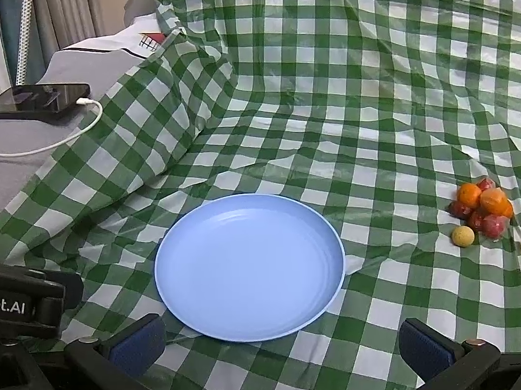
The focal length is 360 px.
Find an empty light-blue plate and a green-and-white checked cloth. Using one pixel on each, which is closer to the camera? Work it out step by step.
Empty light-blue plate: at (209, 292), depth ~ 36.1 cm
Green-and-white checked cloth: at (382, 58), depth ~ 57.4 cm
Comparison: 36.1 < 57.4
Answer: empty light-blue plate
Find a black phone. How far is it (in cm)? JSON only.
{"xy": [39, 99], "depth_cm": 35.5}
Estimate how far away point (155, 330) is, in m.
0.115
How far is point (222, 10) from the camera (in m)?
0.591
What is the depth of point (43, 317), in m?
0.097
